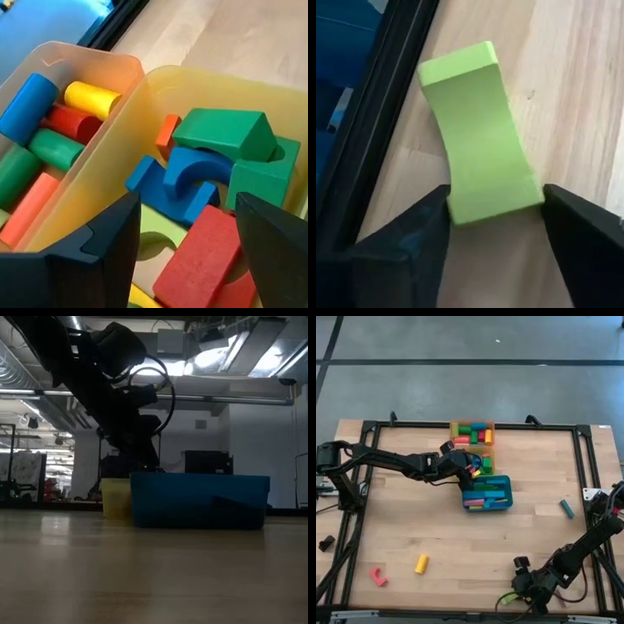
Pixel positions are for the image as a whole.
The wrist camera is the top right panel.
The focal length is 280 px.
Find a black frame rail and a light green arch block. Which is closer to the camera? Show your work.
Black frame rail: pixel (379, 112), depth ≈ 12.5 cm
Light green arch block: pixel (473, 121), depth ≈ 10.3 cm
Depths: 10.3 < 12.5
Closer: light green arch block
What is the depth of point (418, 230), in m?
0.070
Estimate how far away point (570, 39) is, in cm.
12.1
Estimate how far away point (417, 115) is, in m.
0.126
